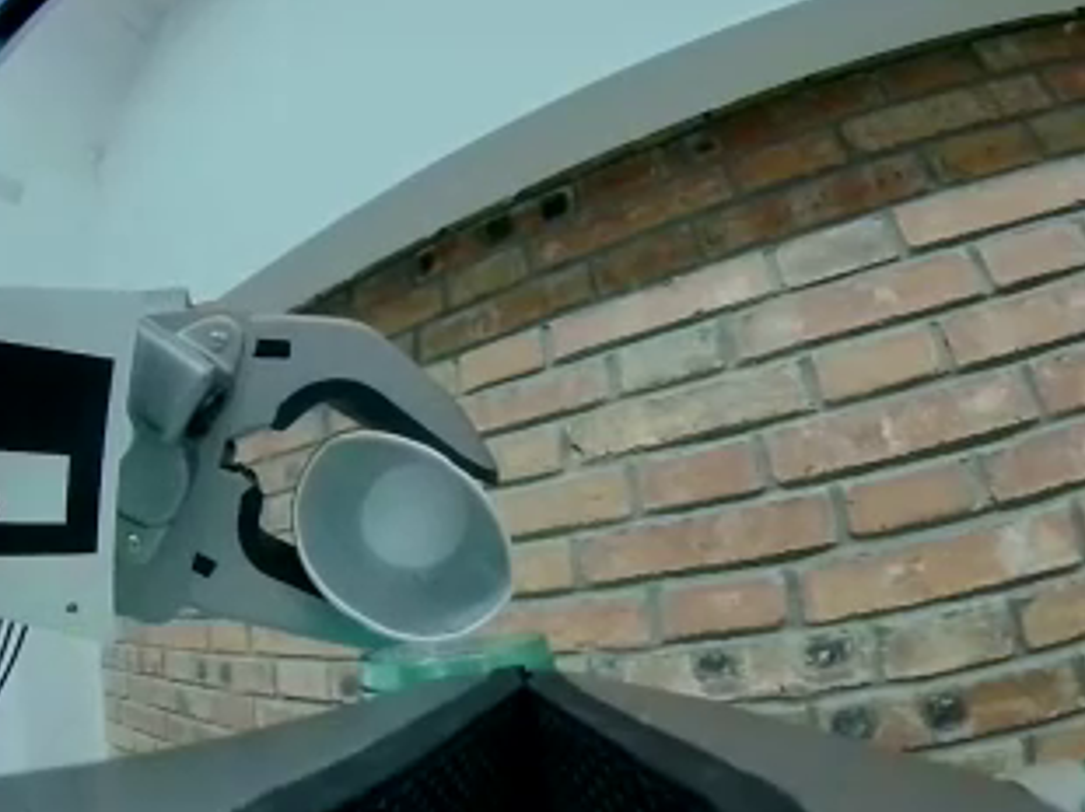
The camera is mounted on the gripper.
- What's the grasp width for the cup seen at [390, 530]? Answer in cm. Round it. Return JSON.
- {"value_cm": 9}
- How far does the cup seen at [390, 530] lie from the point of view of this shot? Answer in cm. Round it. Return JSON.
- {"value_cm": 19}
